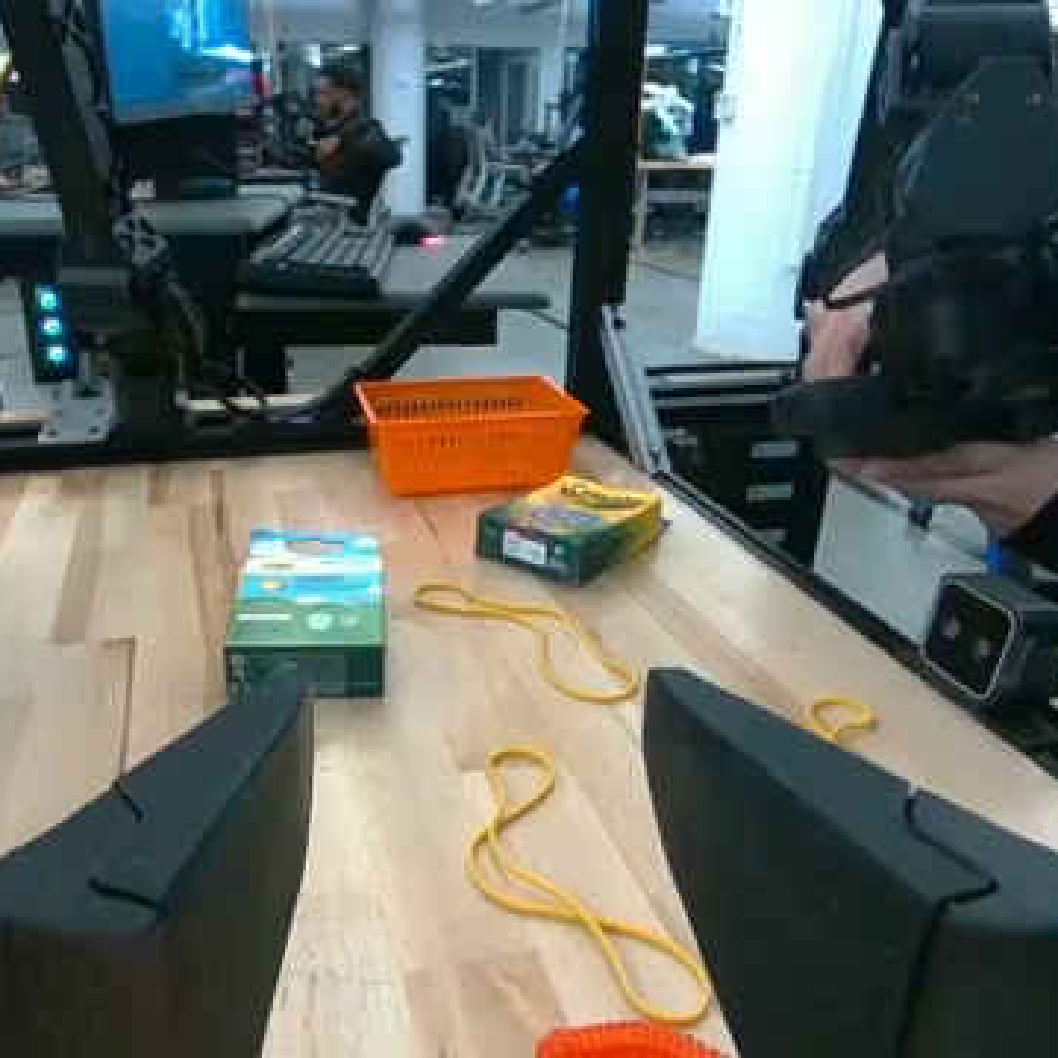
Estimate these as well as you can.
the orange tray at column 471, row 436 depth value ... 66.7 cm
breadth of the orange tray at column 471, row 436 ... 14.8 cm
